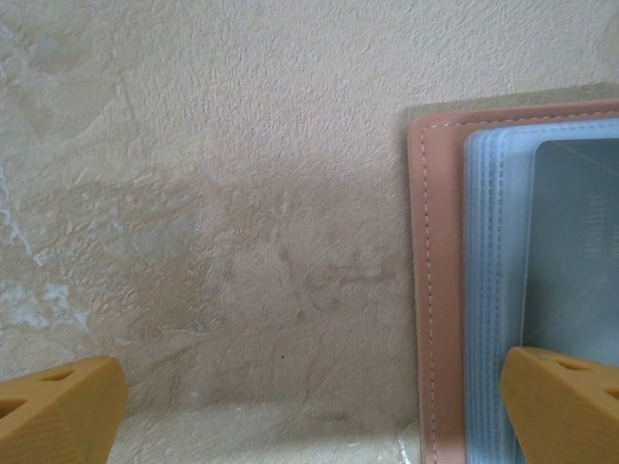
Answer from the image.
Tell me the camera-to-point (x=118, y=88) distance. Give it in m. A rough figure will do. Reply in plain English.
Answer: Looking through the camera, point (x=118, y=88) is about 0.09 m away.
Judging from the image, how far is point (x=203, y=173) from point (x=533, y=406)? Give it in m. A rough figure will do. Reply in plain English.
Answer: The real-world distance between point (x=203, y=173) and point (x=533, y=406) is approximately 0.09 m.
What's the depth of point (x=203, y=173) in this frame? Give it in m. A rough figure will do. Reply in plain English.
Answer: From the lens, point (x=203, y=173) is about 0.10 m away.
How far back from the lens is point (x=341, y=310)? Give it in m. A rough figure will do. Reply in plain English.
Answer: The z-distance from the camera to point (x=341, y=310) is 0.10 m.
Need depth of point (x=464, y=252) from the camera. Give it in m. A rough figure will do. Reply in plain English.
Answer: Point (x=464, y=252) is at a depth of 0.10 m.
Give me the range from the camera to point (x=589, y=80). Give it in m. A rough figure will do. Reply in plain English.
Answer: Measured from the camera, point (x=589, y=80) is 0.10 m away.
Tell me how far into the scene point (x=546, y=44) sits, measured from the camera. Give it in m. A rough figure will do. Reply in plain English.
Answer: The estimated depth of point (x=546, y=44) from the camera is 0.10 m.
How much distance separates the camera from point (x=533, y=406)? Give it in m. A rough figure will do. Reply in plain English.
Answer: The camera sees point (x=533, y=406) at a depth of 0.08 m.
